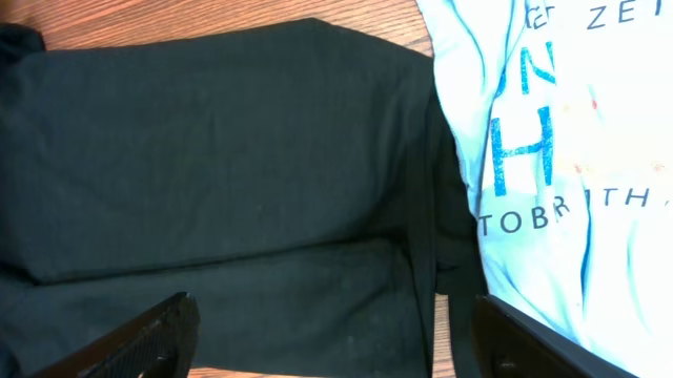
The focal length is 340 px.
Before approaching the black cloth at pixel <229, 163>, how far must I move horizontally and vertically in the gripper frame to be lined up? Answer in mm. It's 99 millimeters to the left and 41 millimeters down in the gripper's frame.
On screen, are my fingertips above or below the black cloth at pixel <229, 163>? In the picture, the fingertips are below the black cloth at pixel <229, 163>.
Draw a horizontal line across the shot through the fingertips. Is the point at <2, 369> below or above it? In the shot, the point at <2, 369> is below the fingertips.
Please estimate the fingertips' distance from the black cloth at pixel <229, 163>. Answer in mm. 253 millimeters, roughly.
